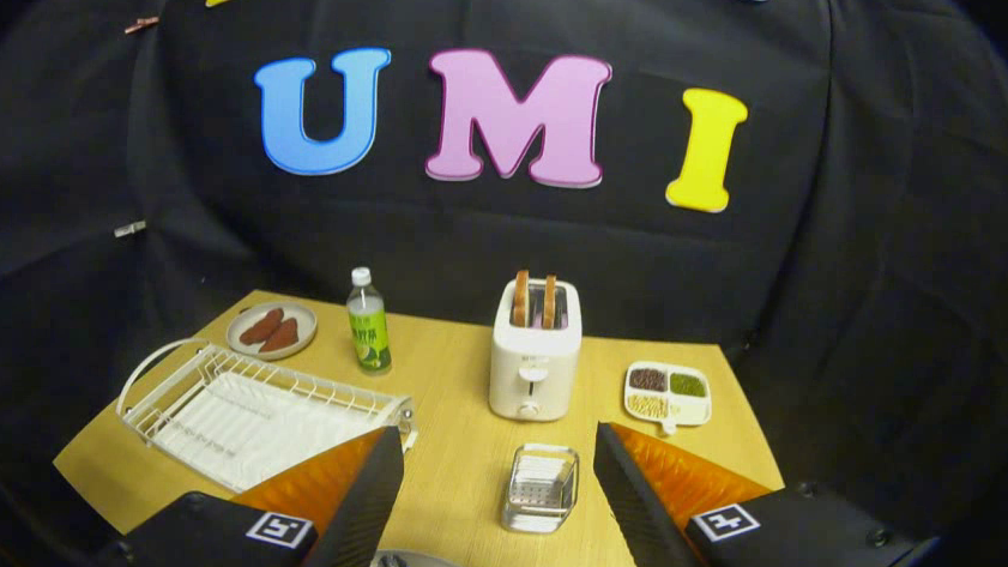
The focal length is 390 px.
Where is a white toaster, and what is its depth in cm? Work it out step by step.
Location: (531, 349)
Edge pixels: (493, 346), (577, 353)
Apparent size = √((577 - 493)² + (353 - 346)²) = 84 px
True size ≈ 11.1 cm
Distance = focal length × true size / apparent size = 390 × 11.1 / 84 = 51.5 cm
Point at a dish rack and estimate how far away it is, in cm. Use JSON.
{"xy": [243, 415], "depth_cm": 47.1}
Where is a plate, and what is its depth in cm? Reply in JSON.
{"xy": [296, 311], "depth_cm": 76.4}
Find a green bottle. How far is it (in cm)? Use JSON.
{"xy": [366, 305], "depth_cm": 57.9}
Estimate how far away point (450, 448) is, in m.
0.49
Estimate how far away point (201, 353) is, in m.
0.50
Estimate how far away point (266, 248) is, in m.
0.86
